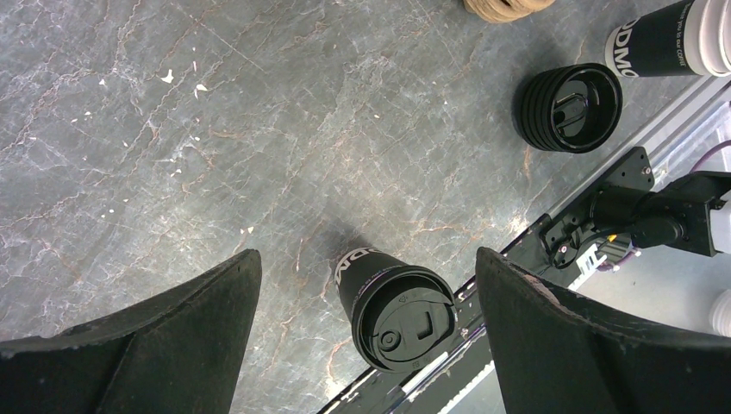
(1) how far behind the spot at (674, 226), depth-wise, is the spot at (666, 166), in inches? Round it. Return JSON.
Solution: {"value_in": 7}
